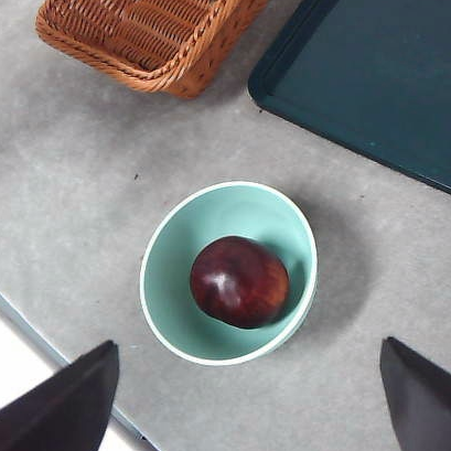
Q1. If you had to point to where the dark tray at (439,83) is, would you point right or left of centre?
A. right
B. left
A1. A.

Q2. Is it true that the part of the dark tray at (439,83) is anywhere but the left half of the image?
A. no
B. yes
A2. B.

